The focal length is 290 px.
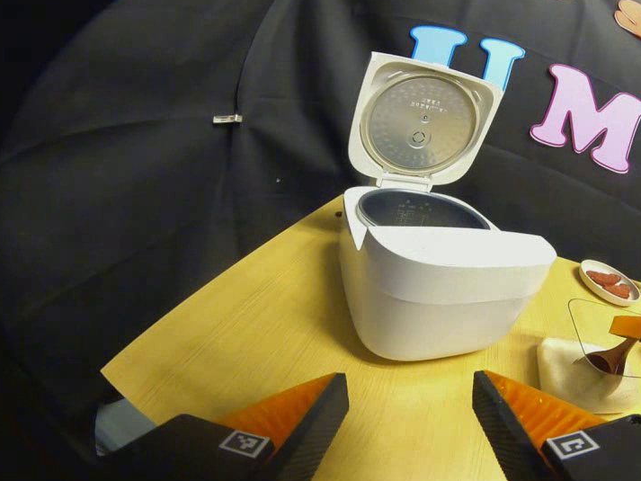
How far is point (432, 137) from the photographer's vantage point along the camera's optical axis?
0.436m

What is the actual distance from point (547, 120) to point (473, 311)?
71.5 centimetres

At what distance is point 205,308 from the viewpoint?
0.400 meters

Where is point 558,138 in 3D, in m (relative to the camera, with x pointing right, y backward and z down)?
(0.633, -0.549, -0.344)

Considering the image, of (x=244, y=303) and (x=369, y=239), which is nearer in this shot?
(x=369, y=239)

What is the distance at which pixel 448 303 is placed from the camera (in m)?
0.251

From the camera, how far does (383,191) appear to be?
0.461 metres

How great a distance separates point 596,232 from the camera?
0.572 metres

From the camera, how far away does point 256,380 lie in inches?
11.57

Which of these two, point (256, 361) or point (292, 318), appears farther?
point (292, 318)

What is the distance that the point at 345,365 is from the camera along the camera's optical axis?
0.321 m

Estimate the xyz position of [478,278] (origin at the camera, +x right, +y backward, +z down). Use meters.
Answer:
(0.144, -0.233, 0.040)

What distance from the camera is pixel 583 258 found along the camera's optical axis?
620 millimetres

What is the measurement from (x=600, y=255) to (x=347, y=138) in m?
0.929

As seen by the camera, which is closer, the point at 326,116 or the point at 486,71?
the point at 486,71

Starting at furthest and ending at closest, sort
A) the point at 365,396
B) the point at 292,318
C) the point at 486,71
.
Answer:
the point at 486,71
the point at 292,318
the point at 365,396

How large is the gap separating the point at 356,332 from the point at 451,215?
0.282 meters

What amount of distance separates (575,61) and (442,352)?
0.937 metres

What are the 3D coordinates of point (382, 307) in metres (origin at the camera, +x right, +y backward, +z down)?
(0.059, -0.274, 0.075)

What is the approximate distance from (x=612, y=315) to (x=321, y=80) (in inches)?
42.38

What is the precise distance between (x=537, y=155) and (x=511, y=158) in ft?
0.268

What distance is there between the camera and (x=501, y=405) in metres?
0.084

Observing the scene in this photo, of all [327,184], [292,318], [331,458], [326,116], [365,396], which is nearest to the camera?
[331,458]
